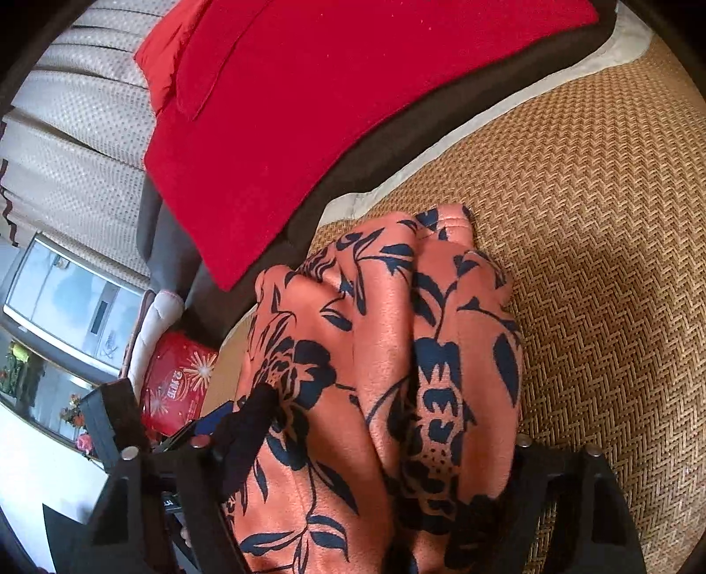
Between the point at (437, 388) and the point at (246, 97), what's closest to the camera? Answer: The point at (437, 388)
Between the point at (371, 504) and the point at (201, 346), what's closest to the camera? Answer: The point at (371, 504)
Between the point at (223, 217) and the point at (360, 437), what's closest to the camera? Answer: The point at (360, 437)
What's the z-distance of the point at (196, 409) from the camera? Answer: About 61.3 cm
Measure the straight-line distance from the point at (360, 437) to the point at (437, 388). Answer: About 2.9 cm
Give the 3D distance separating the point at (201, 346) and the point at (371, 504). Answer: About 73.3 cm
